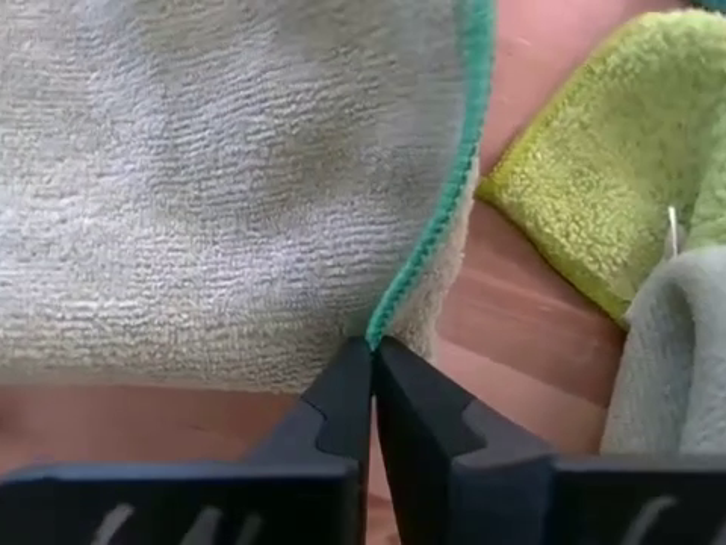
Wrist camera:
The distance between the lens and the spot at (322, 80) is 12.5 cm.
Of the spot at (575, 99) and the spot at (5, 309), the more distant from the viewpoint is the spot at (575, 99).
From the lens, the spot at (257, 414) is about 12.3 cm away.
